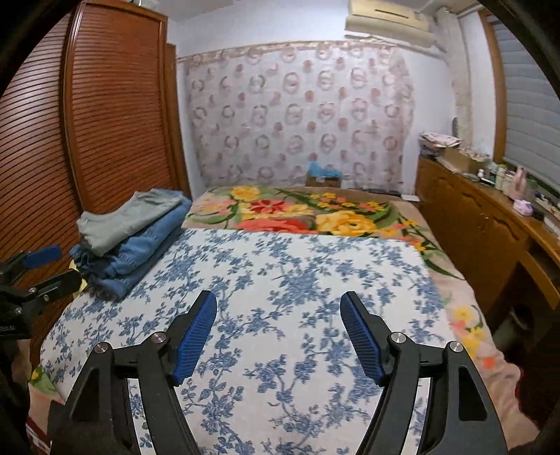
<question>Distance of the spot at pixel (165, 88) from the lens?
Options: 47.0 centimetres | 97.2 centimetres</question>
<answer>97.2 centimetres</answer>
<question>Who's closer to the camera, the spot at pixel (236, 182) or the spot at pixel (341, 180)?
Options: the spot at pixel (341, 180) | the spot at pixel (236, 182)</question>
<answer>the spot at pixel (341, 180)</answer>
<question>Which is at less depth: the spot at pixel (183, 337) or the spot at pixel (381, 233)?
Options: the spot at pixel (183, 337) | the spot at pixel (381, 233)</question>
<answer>the spot at pixel (183, 337)</answer>
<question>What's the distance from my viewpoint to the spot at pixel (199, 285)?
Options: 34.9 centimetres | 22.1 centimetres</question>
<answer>34.9 centimetres</answer>
